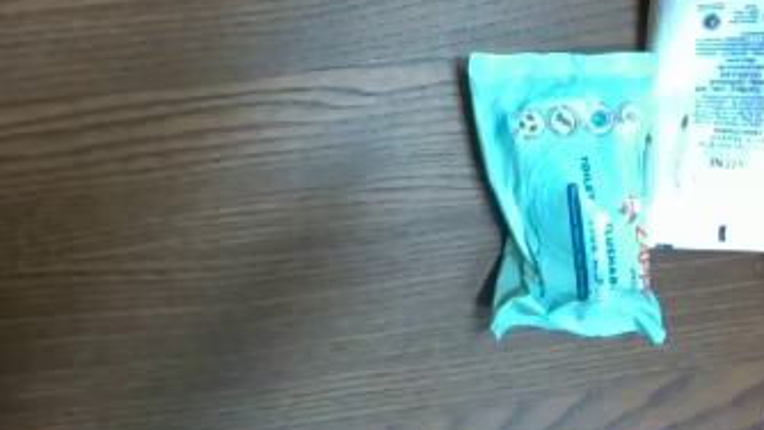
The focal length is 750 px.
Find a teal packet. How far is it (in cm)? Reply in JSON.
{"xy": [561, 104], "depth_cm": 32.7}
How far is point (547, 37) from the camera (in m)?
0.35
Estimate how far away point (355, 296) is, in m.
0.34
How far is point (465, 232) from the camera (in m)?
0.34
